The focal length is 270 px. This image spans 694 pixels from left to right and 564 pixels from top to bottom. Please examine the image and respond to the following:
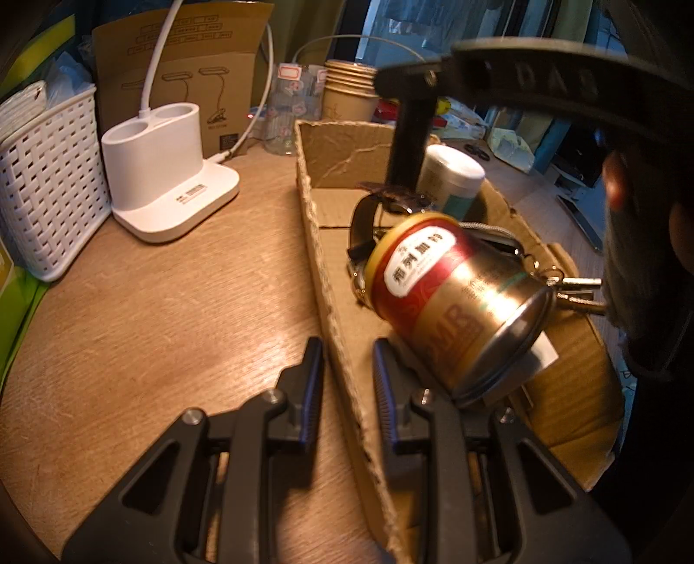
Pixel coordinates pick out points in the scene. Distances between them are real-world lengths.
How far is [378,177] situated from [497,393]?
7.90 inches

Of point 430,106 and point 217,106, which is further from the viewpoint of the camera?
point 217,106

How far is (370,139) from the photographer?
0.660ft

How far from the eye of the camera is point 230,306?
0.140m

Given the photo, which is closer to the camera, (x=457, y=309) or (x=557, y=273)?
(x=457, y=309)

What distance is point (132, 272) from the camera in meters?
0.135

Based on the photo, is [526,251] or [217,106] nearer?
[526,251]

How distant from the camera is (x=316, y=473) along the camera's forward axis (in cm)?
9.6

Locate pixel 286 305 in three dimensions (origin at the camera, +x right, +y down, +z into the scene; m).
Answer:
(-0.033, 0.014, 0.149)

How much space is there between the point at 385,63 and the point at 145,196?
97.10 inches

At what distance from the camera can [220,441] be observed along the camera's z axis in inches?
2.48

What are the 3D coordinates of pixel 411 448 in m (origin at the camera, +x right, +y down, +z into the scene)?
(0.020, 0.050, 0.066)

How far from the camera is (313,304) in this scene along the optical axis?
0.503ft

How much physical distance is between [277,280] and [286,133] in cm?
17.9

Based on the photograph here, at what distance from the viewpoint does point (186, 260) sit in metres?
0.152

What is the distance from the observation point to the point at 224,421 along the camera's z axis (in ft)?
0.227

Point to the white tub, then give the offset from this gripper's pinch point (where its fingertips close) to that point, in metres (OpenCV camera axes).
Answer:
(453,178), offset (0.063, -0.094, 0.006)

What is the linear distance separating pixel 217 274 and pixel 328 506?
14.2 cm
